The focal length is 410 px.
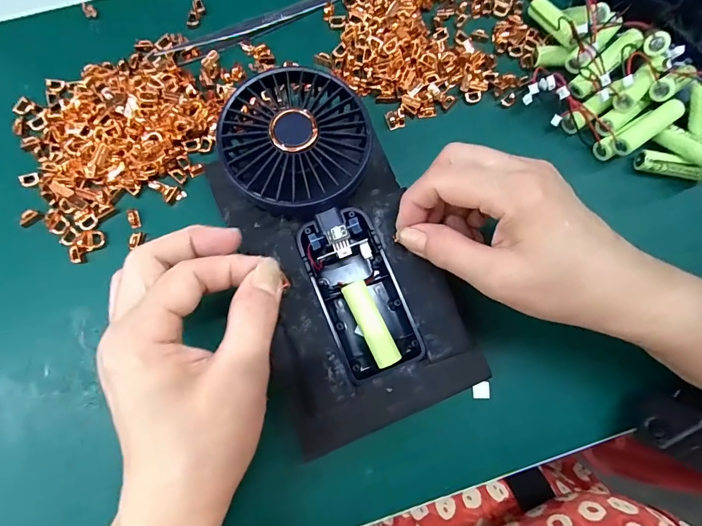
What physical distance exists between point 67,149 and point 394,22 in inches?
9.63

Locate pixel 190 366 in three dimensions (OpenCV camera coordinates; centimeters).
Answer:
(-6.7, 4.3, 17.1)

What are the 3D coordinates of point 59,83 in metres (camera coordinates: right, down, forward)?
(-0.205, -0.126, 0.288)

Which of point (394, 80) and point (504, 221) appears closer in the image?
point (504, 221)

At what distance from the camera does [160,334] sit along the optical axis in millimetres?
169

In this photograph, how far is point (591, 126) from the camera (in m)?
0.288

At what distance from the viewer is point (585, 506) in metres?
0.224

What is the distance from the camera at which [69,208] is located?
0.879 feet

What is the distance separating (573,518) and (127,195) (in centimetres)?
32.8

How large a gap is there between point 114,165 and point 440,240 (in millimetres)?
214

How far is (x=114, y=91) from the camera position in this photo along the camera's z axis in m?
0.281

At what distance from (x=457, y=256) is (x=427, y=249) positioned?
1.9 centimetres

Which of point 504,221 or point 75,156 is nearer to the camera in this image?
point 504,221

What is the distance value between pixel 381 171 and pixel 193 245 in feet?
0.432

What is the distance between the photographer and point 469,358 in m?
0.240

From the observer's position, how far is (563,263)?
0.623 ft

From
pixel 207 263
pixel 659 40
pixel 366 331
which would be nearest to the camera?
pixel 207 263

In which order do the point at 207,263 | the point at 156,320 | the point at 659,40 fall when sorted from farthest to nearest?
the point at 659,40 → the point at 207,263 → the point at 156,320

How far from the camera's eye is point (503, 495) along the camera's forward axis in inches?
11.11

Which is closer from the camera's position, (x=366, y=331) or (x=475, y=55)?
(x=366, y=331)

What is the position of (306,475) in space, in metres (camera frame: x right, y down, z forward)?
(-0.026, 0.128, 0.245)

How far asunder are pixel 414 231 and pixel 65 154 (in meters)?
0.236

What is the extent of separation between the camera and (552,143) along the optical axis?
301mm
